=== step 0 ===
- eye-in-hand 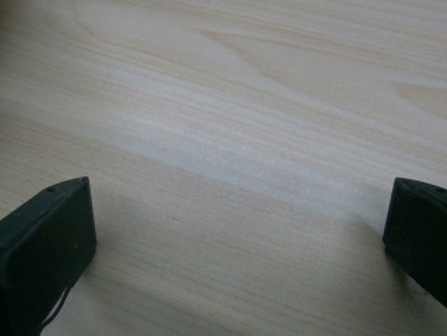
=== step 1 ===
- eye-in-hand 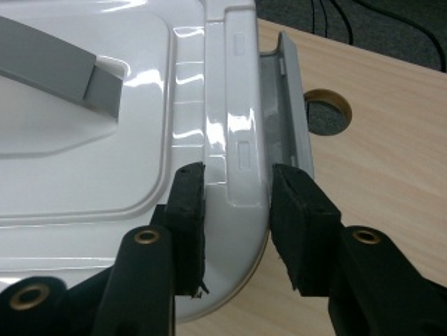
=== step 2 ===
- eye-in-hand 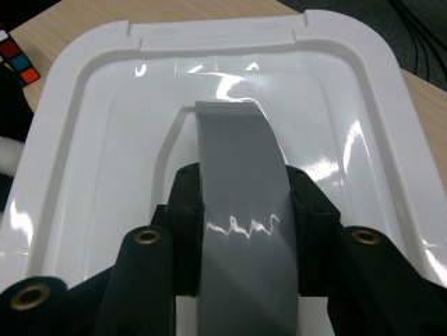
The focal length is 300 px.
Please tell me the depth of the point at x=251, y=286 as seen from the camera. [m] approximately 0.079 metres
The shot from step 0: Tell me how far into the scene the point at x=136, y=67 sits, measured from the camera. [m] approximately 0.133 metres
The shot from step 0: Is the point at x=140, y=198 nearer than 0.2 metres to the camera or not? yep
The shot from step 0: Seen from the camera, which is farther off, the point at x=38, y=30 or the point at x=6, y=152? the point at x=38, y=30
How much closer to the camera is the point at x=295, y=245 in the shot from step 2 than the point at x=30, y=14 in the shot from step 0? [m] 0.067 metres
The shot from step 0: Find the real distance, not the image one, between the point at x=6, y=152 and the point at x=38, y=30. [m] approximately 0.070 metres
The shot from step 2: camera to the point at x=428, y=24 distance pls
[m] approximately 1.276 metres
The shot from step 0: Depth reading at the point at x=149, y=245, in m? approximately 0.099 metres
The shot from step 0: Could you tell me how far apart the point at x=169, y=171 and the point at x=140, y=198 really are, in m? approximately 0.014 metres
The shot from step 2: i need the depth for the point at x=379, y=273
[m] approximately 0.062 metres
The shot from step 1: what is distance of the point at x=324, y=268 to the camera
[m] approximately 0.078 metres
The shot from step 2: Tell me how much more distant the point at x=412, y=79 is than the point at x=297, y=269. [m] approximately 0.255 metres
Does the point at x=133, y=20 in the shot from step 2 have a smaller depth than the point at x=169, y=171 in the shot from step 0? nope
